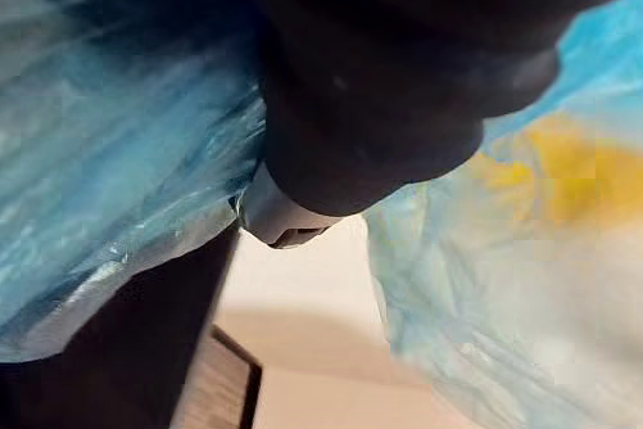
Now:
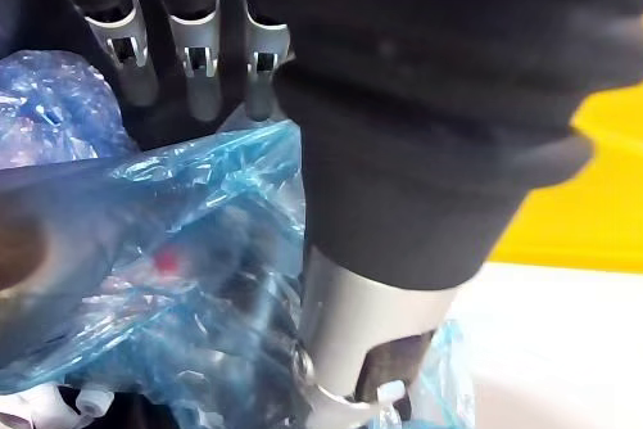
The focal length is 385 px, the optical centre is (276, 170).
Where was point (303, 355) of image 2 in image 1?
moved
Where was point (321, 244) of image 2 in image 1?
on the gripper
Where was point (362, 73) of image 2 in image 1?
on the gripper
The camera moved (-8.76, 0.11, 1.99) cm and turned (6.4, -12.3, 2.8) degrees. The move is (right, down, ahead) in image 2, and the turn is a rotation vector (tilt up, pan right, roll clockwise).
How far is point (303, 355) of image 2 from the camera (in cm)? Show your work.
In image 1: it moved, so can't triangulate
Estimated depth ≈ 9.6 cm
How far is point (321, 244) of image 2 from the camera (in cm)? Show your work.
In image 1: it moves with the camera, so can't triangulate
Estimated depth ≈ 7.8 cm
